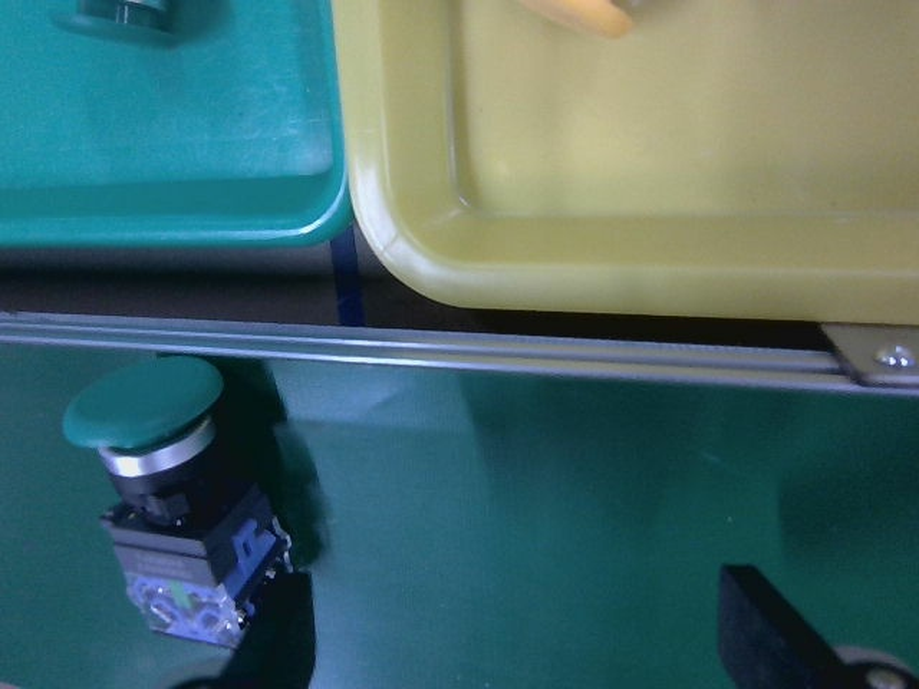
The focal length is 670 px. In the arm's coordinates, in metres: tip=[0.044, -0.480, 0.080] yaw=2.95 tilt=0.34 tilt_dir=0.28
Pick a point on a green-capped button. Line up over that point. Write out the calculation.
Green-capped button: pixel (135, 408)
Spot straight below the gripper: (527, 544)
Error right in the image ≈ -0.106 m
Error up in the image ≈ 0.034 m
Image right, in the arm's axes = (cos(yaw), sin(yaw)) = (cos(2.95), sin(2.95)) = (-0.982, 0.190)
Image up, in the arm's axes = (-sin(yaw), cos(yaw)) = (-0.190, -0.982)
Move = error right · image right + error up · image up = -0.106 · (-0.982, 0.190) + 0.034 · (-0.190, -0.982) = (0.098, -0.054) m
Goal = tip + move = (0.044, -0.480) + (0.098, -0.054) = (0.142, -0.534) m
Length of the move = √(0.098² + (-0.054)²) = 0.112 m
Lined up to begin with (within 0.02 m)? 0.112 ≥ 0.02, so no
